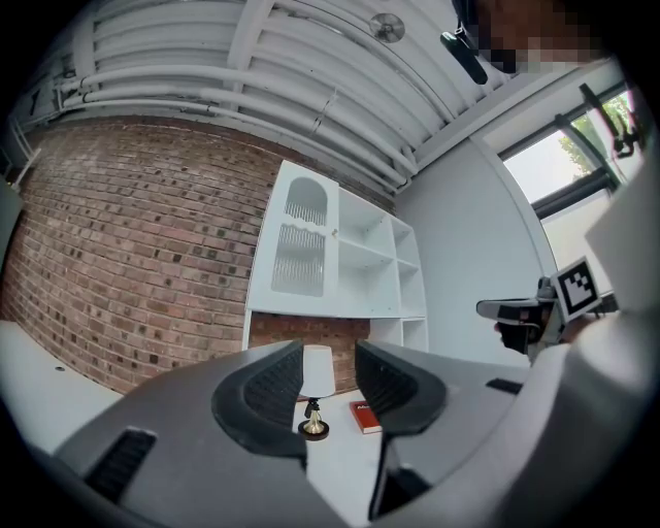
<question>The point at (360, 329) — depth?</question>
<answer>97.6 cm.</answer>
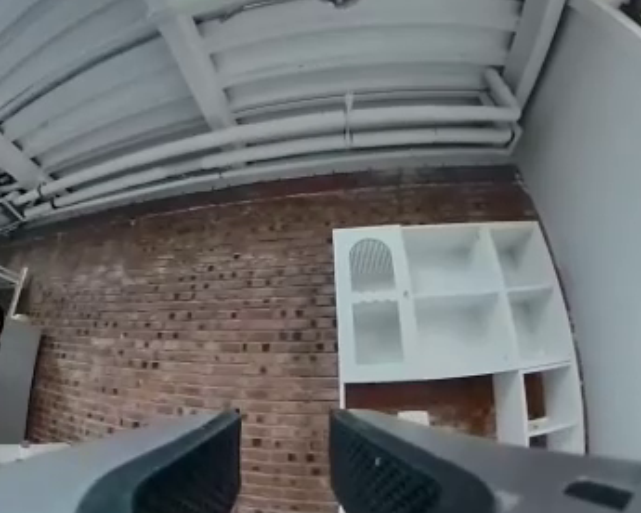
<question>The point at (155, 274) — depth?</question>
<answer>166.7 cm.</answer>
